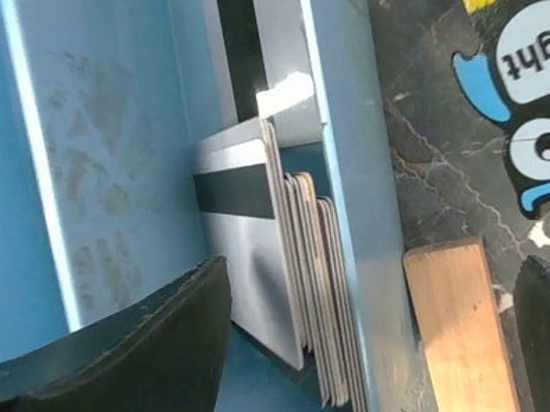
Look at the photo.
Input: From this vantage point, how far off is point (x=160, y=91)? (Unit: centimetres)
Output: 20.4 centimetres
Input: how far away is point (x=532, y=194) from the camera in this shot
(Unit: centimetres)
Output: 16.3 centimetres
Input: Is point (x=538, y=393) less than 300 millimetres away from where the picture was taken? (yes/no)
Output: Yes
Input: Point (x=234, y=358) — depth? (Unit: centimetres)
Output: 19.1 centimetres
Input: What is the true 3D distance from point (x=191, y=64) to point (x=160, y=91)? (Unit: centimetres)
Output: 1.7 centimetres
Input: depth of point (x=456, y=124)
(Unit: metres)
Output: 0.186 metres
